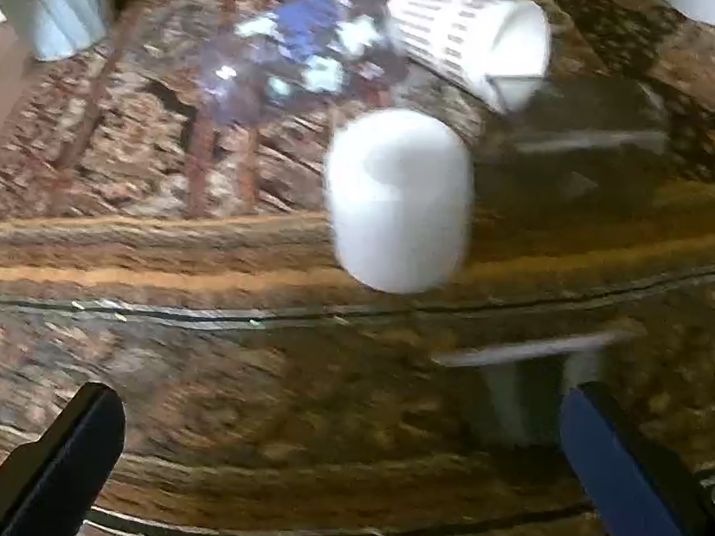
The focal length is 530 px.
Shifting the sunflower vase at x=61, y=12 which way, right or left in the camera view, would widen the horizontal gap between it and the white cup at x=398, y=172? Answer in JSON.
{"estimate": "left"}

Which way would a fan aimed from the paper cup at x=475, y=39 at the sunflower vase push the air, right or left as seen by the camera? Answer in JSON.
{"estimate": "left"}

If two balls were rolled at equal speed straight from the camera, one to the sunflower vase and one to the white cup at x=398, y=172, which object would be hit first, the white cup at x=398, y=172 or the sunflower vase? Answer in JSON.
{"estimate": "the white cup"}

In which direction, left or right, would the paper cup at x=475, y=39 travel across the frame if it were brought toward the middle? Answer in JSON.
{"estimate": "left"}

